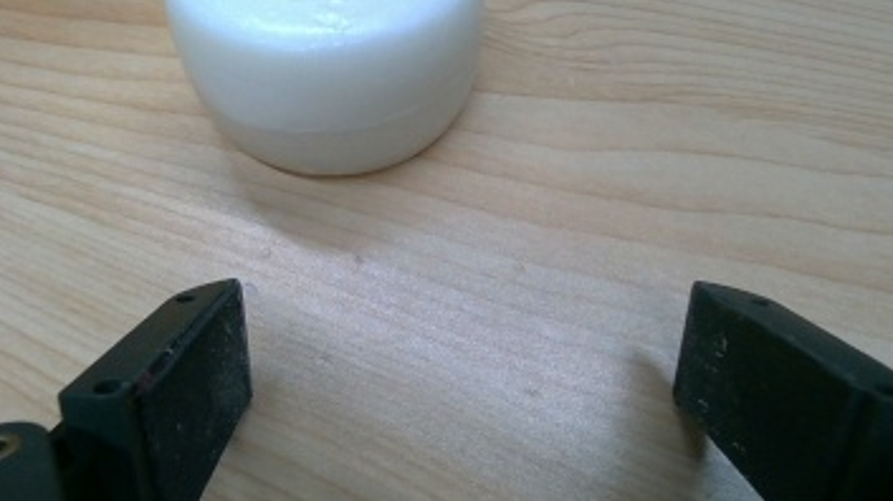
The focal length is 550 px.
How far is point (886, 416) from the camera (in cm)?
5.8
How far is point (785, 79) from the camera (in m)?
0.141
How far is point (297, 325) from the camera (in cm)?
10.9
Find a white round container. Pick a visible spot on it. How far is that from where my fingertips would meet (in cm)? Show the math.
Where the fingertips would meet: at (460, 322), depth: about 11.2 cm
White round container: at (325, 64), depth: about 9.8 cm
Forward = object depth - fingertip depth = 9.8 - 11.2 = -1.4 cm
Right of the fingertips: about -2.5 cm
Down from the fingertips: about -4.7 cm
Total distance = sqrt(forward^2 + right^2 + down^2) = sqrt((-1.4)^2 + (-2.5)^2 + (-4.7)^2) = 5.5 cm
